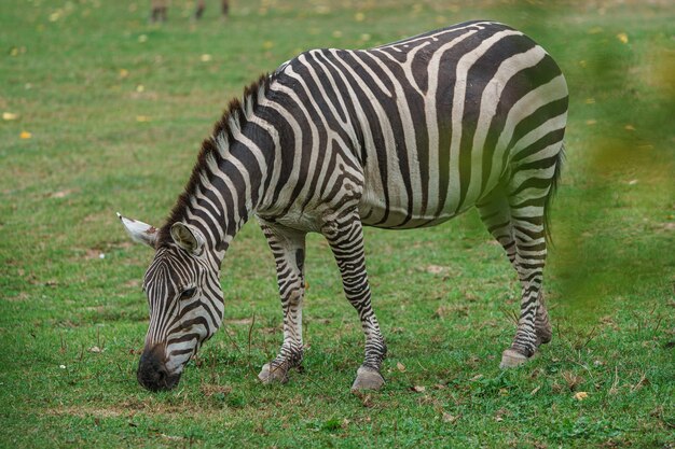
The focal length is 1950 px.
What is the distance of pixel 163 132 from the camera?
100.0ft

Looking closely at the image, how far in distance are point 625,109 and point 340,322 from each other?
12734 mm

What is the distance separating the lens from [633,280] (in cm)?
340

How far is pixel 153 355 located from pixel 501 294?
20.7ft

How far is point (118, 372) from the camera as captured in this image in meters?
13.0

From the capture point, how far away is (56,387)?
492 inches

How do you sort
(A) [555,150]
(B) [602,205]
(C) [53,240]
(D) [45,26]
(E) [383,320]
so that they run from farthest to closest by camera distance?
(D) [45,26], (C) [53,240], (E) [383,320], (A) [555,150], (B) [602,205]

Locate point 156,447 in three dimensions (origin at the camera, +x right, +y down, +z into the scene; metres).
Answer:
(-0.92, 1.14, 9.97)

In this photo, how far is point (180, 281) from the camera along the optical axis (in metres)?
10.8

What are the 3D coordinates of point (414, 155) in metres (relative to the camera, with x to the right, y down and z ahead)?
(0.49, -0.44, 12.32)

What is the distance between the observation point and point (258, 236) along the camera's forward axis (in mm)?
21391

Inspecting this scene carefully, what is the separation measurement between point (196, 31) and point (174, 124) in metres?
14.5

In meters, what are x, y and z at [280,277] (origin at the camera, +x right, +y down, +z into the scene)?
(-0.38, 0.35, 12.98)

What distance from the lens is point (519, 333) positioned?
1300 centimetres

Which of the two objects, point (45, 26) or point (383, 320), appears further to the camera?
point (45, 26)

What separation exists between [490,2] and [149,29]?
43.8 m

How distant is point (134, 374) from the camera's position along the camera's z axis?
42.1ft

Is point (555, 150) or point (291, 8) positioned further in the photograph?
point (291, 8)

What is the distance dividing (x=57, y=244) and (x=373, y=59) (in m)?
9.11

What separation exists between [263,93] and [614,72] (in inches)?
351

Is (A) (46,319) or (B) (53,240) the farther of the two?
(B) (53,240)

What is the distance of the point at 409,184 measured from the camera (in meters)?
12.4

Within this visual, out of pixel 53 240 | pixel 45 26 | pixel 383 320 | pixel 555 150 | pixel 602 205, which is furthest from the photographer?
pixel 45 26
